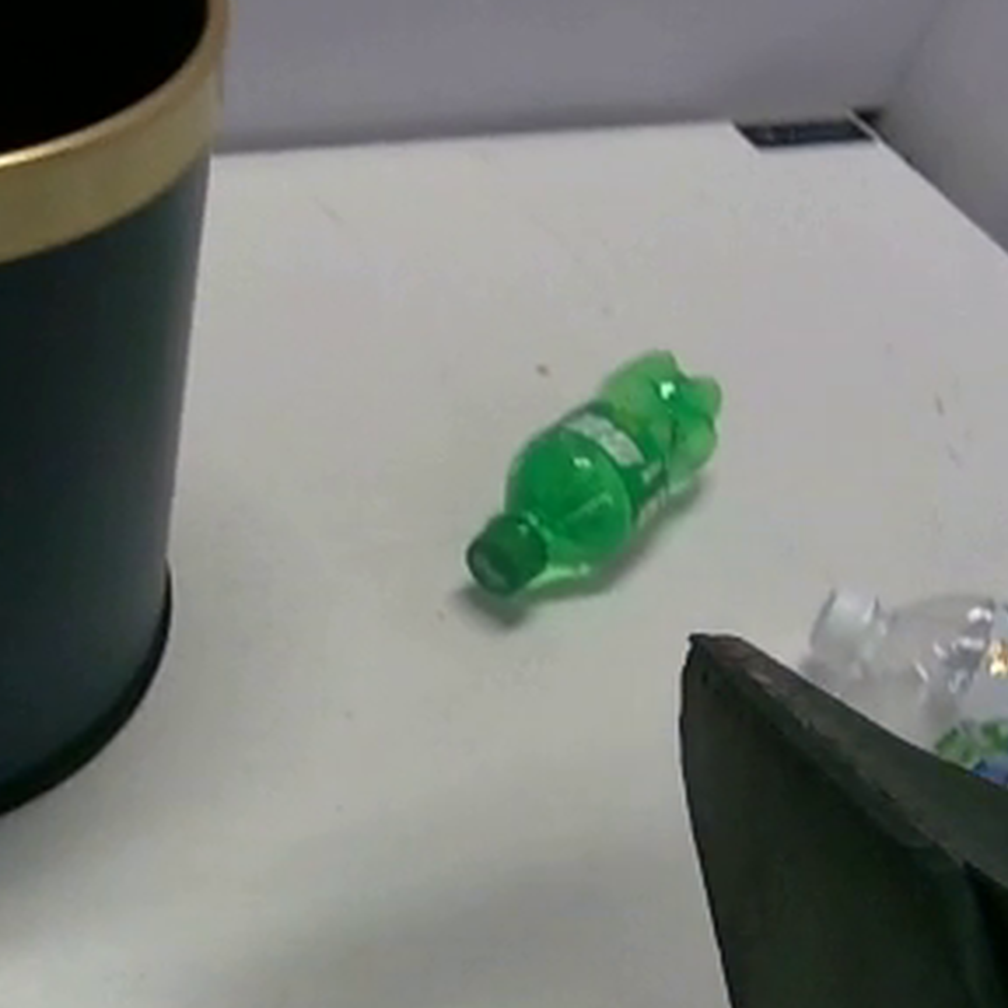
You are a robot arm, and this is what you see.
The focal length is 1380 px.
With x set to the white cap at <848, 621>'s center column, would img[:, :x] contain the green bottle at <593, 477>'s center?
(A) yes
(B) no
A

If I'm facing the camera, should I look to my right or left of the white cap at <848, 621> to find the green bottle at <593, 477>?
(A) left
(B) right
B

